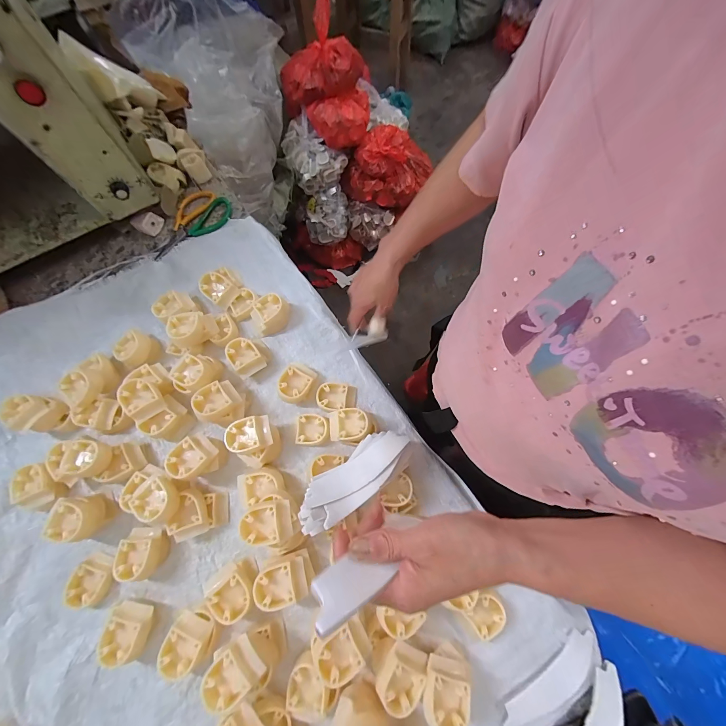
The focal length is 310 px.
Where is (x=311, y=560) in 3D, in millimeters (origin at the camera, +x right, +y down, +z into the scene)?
(-72, 274, 435)

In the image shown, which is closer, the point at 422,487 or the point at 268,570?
the point at 268,570

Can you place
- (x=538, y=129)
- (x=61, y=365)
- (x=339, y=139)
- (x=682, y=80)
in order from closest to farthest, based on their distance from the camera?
1. (x=682, y=80)
2. (x=538, y=129)
3. (x=61, y=365)
4. (x=339, y=139)

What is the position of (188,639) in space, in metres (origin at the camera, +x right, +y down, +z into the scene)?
(-0.216, 0.343, 0.389)

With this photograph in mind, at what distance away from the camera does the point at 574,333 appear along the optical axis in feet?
0.613

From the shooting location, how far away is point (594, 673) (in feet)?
1.288

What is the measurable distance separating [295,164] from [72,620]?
4.309 feet

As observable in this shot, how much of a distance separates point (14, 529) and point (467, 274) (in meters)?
1.568

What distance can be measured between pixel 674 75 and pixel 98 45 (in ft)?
5.220

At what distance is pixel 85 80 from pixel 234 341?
52.5 centimetres

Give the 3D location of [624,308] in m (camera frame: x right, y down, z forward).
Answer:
(0.133, -0.028, 0.160)

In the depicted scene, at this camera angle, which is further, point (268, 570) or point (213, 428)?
point (213, 428)

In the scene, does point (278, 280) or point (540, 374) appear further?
point (278, 280)

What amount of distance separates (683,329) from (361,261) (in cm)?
137.6

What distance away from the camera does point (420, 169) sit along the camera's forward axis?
1297 millimetres

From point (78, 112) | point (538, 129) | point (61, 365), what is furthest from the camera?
point (61, 365)

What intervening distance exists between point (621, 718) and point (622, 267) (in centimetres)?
53.5

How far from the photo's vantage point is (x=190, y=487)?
0.457 metres

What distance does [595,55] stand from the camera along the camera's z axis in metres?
0.156

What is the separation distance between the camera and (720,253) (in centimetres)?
13.0

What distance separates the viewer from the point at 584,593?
204mm

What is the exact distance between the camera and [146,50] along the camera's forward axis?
0.846m

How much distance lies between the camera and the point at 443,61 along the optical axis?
211.3 centimetres
